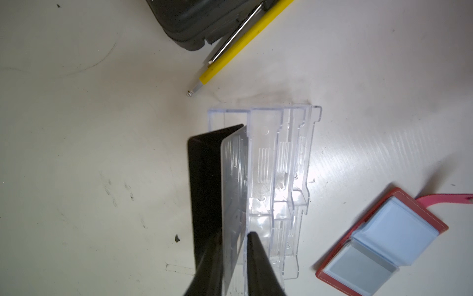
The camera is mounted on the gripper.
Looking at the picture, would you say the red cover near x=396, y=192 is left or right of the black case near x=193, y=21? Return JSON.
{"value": "right"}
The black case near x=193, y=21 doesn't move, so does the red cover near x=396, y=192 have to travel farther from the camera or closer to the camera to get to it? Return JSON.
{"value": "closer"}
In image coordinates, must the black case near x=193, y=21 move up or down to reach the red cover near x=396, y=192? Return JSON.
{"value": "down"}
